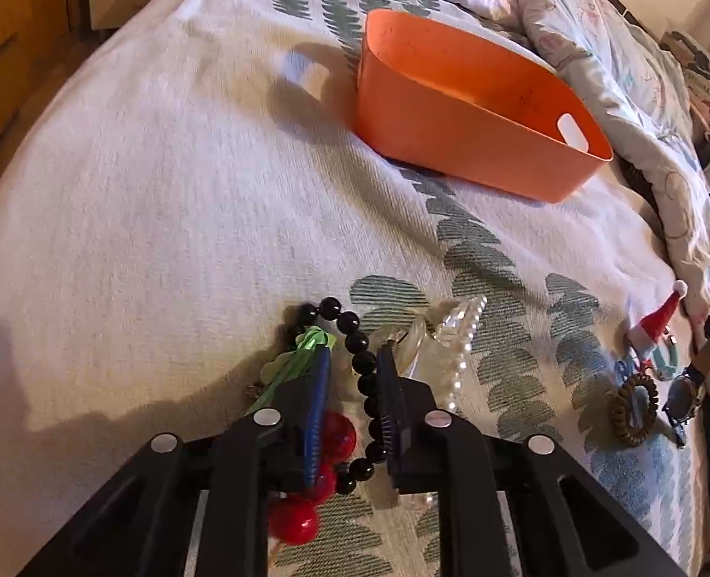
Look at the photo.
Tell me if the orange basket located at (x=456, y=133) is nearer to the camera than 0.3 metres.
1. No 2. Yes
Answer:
2
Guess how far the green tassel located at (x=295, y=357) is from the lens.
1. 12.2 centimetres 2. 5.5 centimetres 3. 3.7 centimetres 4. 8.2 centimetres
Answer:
1
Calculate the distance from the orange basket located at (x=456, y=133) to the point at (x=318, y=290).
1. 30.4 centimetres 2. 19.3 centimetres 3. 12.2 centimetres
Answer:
3
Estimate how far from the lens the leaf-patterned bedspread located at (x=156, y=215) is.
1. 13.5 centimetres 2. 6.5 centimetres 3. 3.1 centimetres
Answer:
1
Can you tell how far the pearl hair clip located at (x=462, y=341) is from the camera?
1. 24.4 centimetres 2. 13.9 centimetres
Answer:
2
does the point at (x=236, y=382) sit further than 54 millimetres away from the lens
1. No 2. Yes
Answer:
2
